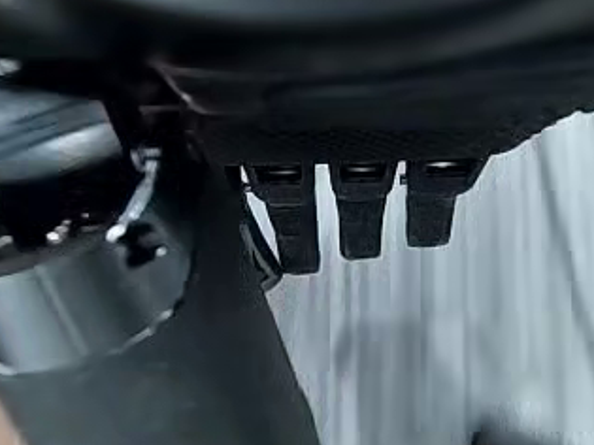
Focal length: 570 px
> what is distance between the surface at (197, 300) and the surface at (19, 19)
Just about 3.1 centimeters.
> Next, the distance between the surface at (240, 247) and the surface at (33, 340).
Around 2.7 centimeters.
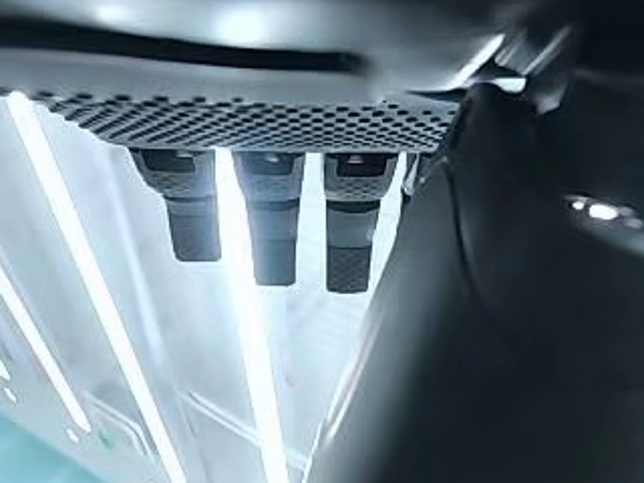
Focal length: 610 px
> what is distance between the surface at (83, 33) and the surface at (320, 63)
Just about 2.4 centimeters.
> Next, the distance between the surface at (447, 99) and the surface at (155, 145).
Around 5.6 centimeters.
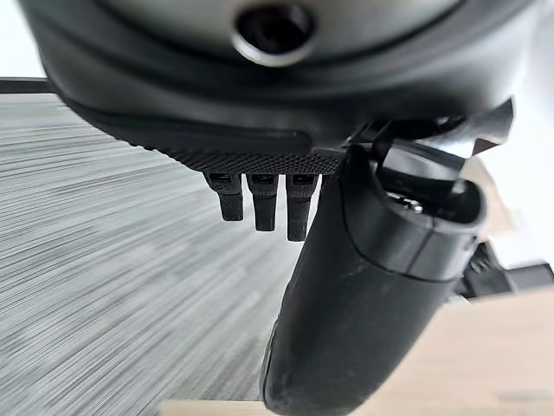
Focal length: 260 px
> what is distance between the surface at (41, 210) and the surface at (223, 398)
Just about 53.6 centimeters.
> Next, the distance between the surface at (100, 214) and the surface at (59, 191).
Around 8.1 centimeters.
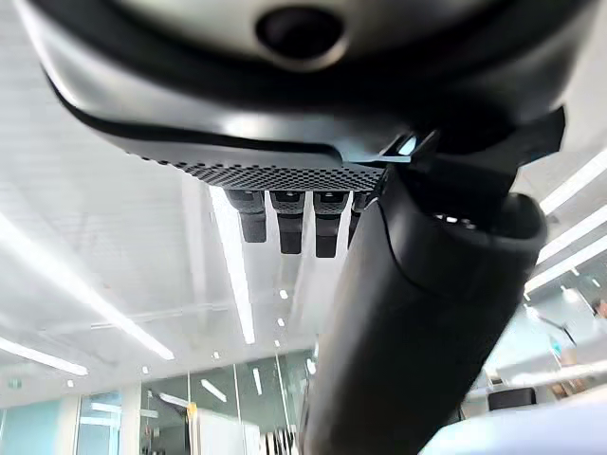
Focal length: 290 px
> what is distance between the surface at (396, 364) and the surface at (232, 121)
Just about 6.4 centimeters.
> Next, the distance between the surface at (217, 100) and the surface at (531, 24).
Around 4.9 centimeters.
